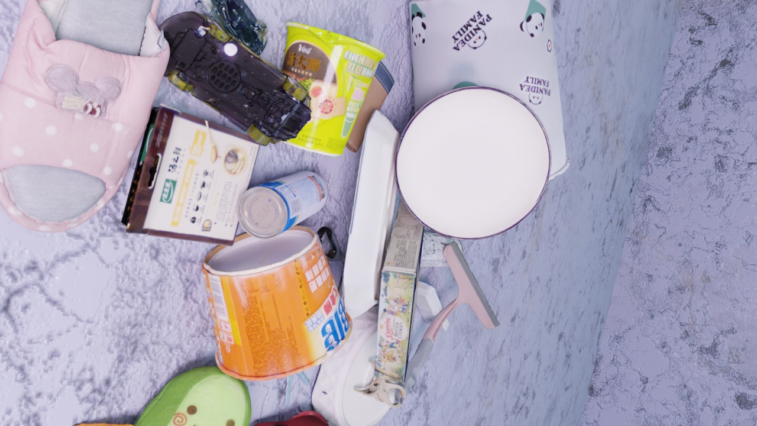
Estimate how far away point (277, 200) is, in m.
0.559
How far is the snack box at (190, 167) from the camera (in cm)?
50.7
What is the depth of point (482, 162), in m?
0.662
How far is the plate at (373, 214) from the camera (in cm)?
69.0
